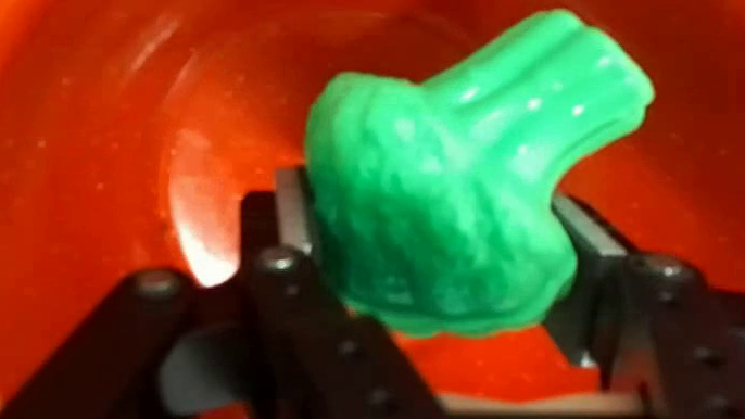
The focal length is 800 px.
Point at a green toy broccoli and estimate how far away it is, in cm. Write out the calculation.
Pixel: (444, 153)
Opposite edges: (453, 66), (533, 324)
Apparent span = sqrt((533 - 453)^2 + (324 - 66)^2) = 270 px
True span: about 4.8 cm
Depth = focal length * true span / apparent span = 800 * 4.8 / 270 = 14.2 cm
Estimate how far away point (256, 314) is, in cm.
11.6
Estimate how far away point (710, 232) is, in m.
0.155
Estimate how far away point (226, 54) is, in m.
0.187
